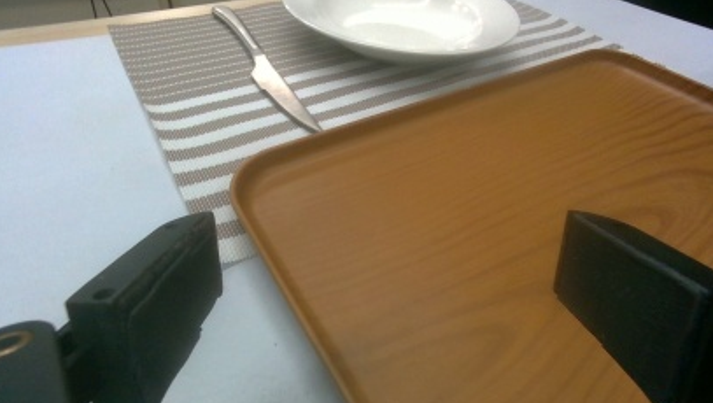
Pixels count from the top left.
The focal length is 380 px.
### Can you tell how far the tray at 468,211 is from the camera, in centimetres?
~20.9 centimetres

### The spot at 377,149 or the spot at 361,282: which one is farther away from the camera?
The spot at 377,149

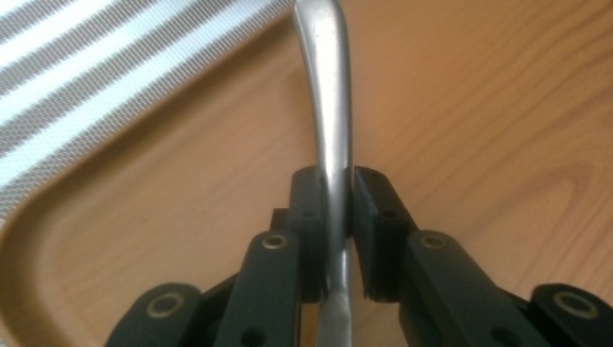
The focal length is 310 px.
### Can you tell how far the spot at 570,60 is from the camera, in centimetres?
~16.0 centimetres

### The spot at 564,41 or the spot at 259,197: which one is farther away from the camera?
The spot at 564,41

